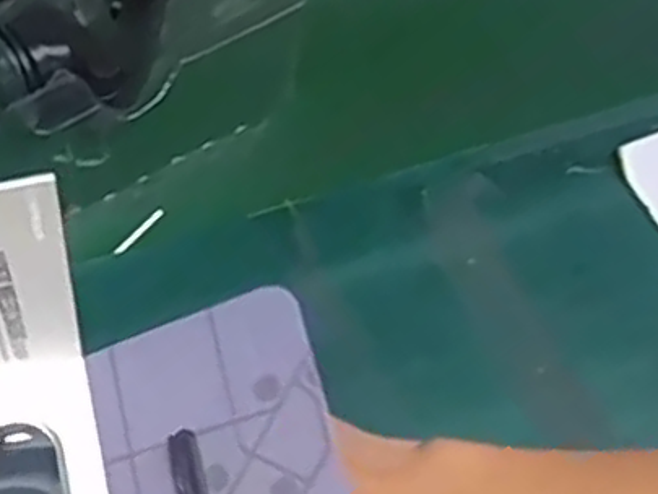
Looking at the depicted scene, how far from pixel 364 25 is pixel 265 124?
0.23 metres

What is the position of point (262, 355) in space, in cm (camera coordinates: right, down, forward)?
(-2.8, 4.5, 42.1)

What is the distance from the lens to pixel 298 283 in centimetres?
61.5

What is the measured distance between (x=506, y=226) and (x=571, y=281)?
5.0 cm

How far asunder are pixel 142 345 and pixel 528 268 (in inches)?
11.45

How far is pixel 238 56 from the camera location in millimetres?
667

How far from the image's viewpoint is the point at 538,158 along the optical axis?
70.6 centimetres

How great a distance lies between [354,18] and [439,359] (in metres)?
0.38

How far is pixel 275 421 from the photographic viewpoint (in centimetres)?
40.9

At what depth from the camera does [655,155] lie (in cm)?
91.8

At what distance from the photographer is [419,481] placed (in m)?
0.47

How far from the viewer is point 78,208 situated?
0.61 metres

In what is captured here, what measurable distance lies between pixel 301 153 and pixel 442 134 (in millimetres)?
220

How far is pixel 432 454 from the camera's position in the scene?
0.47 m

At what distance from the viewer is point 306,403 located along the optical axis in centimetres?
40.9

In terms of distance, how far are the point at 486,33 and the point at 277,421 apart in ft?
1.69

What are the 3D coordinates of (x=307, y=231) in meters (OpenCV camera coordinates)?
(-0.016, -0.009, 0.631)

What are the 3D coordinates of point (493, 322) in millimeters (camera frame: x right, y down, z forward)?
(90, 46, 622)
